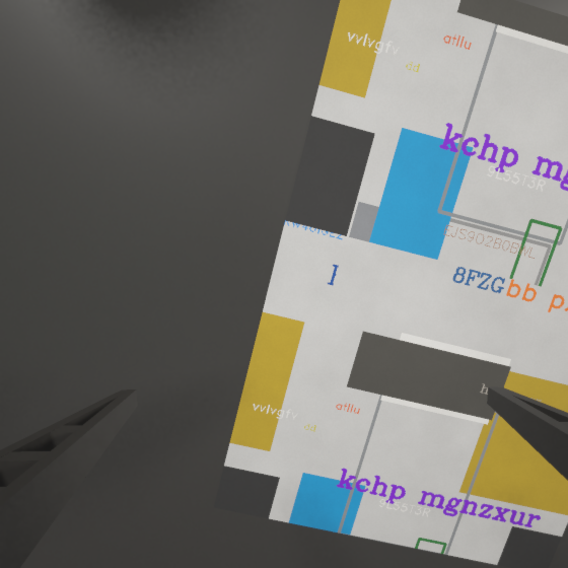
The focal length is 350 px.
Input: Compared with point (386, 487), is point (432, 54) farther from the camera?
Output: No.
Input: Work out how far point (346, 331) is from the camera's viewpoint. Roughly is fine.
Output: The depth of point (346, 331) is 19cm.
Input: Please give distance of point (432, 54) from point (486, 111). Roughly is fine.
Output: A straight line from point (432, 54) to point (486, 111) would be 4cm long.
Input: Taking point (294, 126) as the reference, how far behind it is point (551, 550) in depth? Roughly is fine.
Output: The distance from the camera to point (551, 550) exceeds that to point (294, 126) by 4cm.
